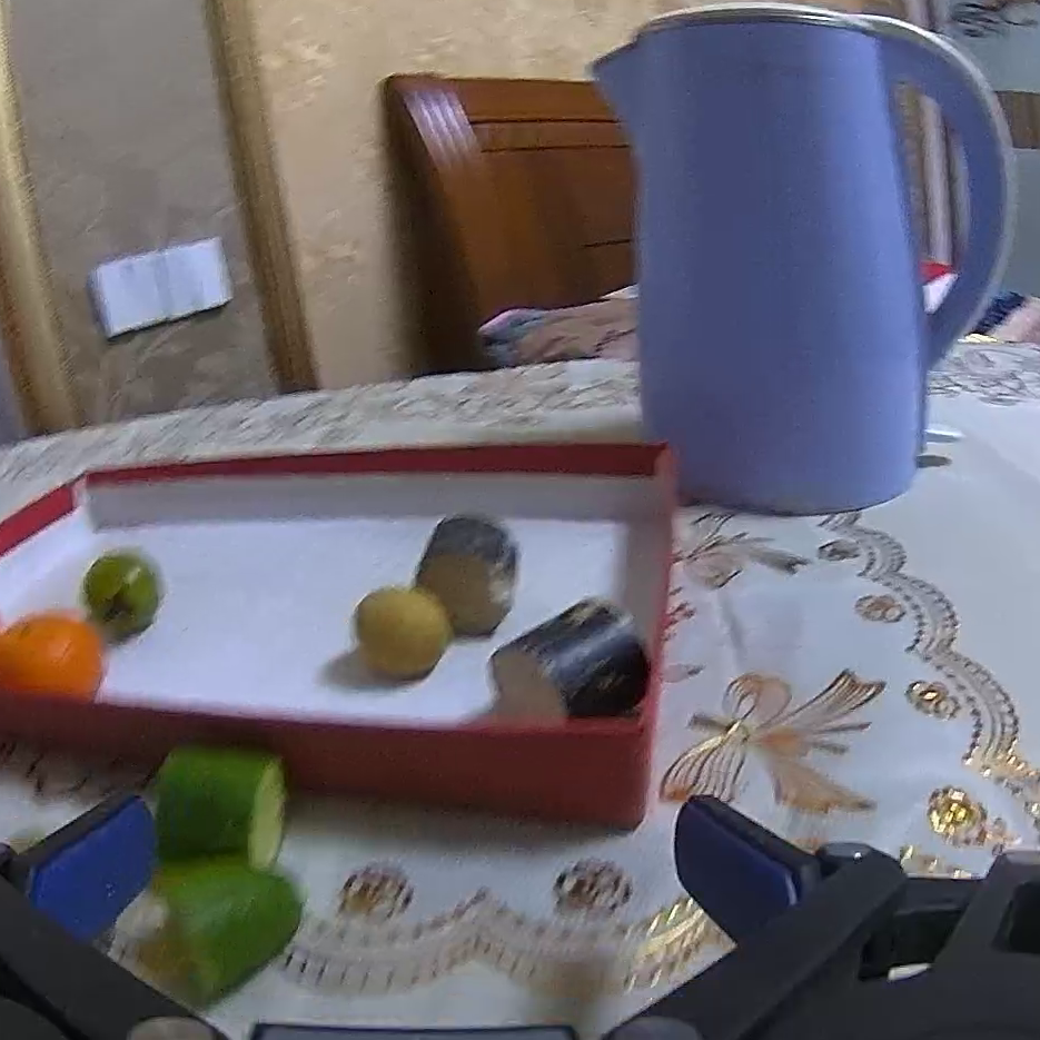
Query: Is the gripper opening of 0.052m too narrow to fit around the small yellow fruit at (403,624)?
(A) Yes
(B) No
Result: (B)
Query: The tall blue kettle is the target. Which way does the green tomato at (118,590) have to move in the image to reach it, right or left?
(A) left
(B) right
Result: (B)
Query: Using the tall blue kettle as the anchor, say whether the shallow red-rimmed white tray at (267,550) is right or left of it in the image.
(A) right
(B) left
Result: (B)
